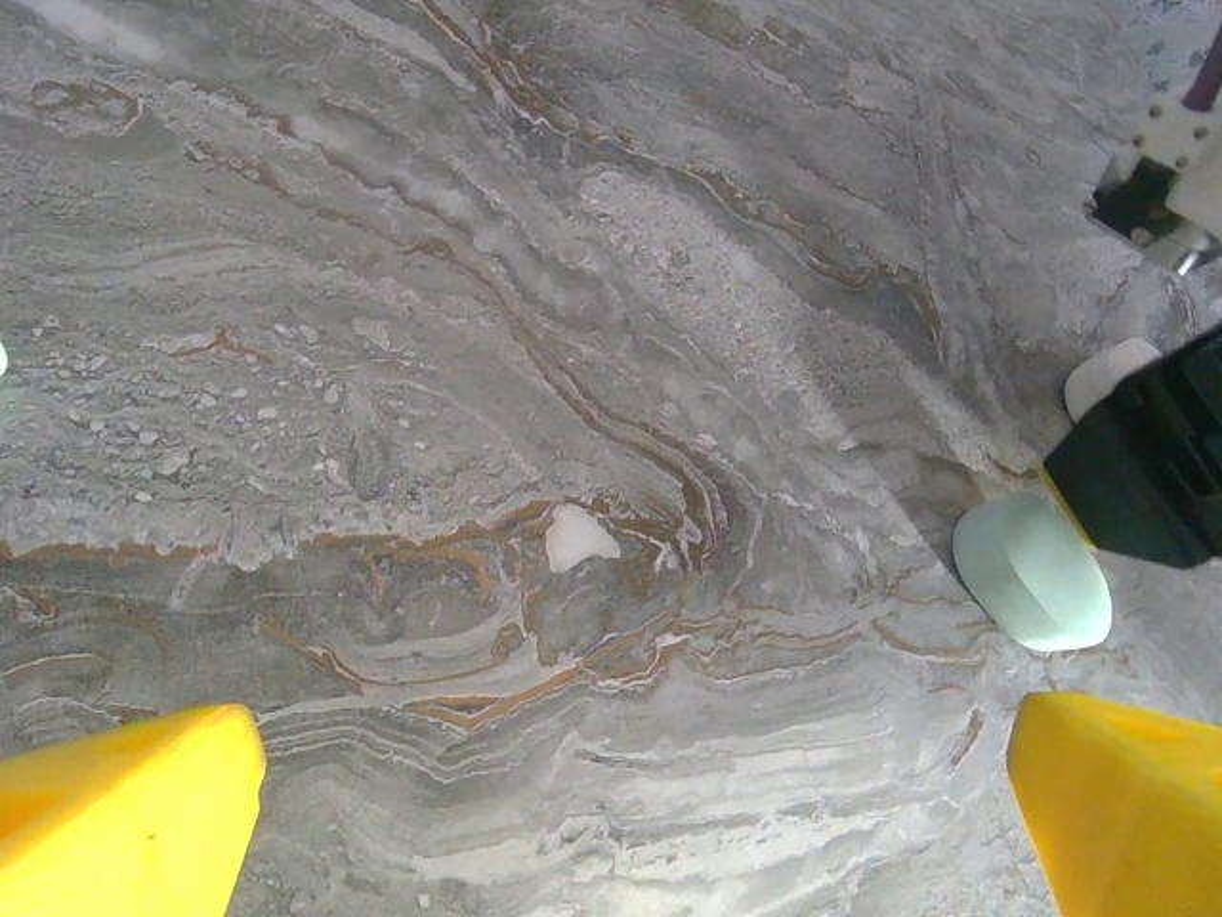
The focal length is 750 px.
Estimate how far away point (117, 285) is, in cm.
16.9
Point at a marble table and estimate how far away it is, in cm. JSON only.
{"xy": [382, 289], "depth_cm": 20.0}
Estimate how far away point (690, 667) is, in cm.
20.4
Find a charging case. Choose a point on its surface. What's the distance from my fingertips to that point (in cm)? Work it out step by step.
Where the fingertips would meet: pixel (630, 741), depth ≈ 9.3 cm
Charging case: pixel (1032, 568), depth ≈ 25.8 cm
Forward = object depth − fingertip depth = 25.8 − 9.3 = 16.5 cm
Right of the fingertips ≈ 14.1 cm
Down from the fingertips ≈ 0.3 cm
Distance = √(forward² + right² + down²) = √(16.5² + 14.1² + 0.3²) = 21.7 cm
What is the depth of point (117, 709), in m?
0.143
